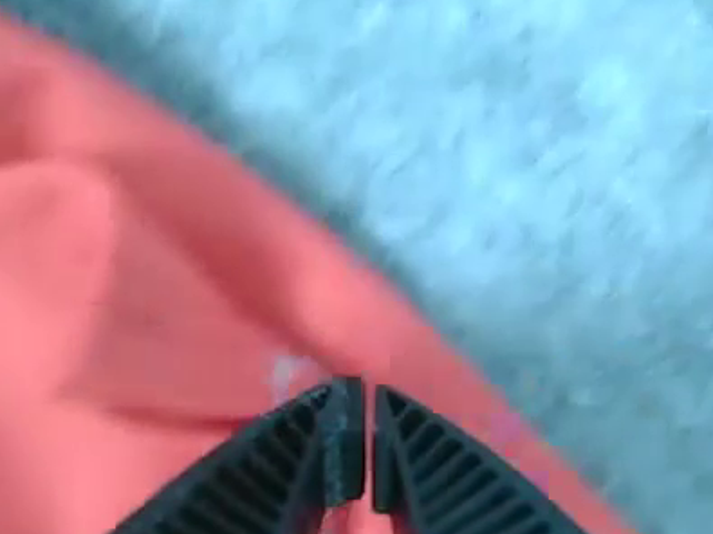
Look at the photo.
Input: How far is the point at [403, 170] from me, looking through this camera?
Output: 146 mm.
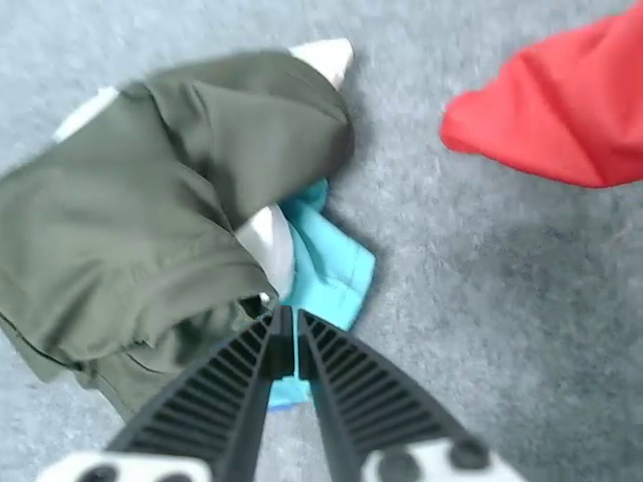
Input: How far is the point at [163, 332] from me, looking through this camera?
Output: 237 mm.
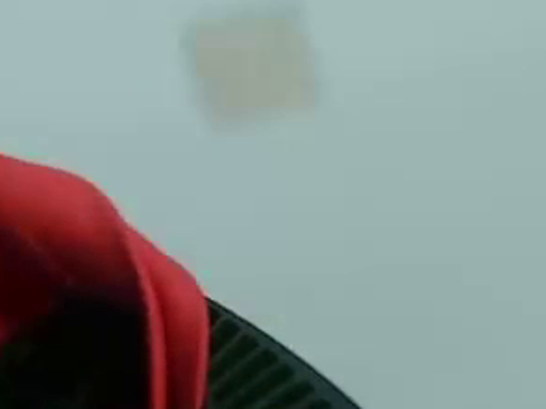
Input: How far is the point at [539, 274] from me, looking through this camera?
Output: 436 mm.
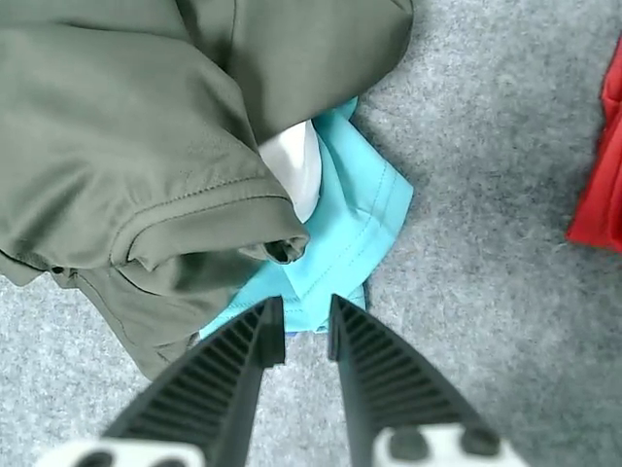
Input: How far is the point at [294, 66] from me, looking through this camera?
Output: 184 mm.
